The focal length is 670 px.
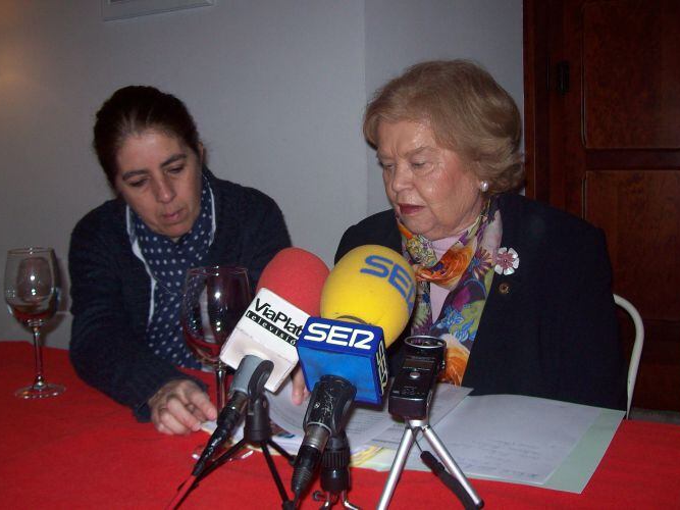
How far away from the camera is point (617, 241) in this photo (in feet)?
11.2

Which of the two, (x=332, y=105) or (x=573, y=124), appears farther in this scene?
(x=573, y=124)

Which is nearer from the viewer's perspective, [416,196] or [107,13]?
[416,196]

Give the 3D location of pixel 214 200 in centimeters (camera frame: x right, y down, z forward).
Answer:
(-35, -15, 189)

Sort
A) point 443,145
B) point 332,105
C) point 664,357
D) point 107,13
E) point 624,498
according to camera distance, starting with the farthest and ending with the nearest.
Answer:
1. point 664,357
2. point 107,13
3. point 332,105
4. point 443,145
5. point 624,498

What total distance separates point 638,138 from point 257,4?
2035mm

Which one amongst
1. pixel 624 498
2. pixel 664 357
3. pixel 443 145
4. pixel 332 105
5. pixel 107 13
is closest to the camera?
pixel 624 498

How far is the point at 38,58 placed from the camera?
2.97 metres

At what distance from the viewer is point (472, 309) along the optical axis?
1.72 meters

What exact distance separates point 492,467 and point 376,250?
0.33 metres

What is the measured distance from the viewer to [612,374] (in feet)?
4.97

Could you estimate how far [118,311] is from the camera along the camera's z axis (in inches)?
64.5

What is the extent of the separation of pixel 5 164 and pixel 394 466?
298cm

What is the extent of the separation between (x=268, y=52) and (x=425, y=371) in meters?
1.93

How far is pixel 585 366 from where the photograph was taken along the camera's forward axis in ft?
5.08

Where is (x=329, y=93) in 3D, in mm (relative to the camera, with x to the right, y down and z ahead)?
(-35, -554, 2292)

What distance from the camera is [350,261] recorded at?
88 cm

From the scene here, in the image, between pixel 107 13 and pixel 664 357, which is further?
pixel 664 357

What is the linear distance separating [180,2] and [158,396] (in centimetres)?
183

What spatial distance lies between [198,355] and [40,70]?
2.38m

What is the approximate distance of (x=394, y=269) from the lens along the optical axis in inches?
34.5

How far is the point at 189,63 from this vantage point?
2574mm

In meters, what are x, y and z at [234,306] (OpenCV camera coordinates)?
(-0.16, 0.08, 1.02)
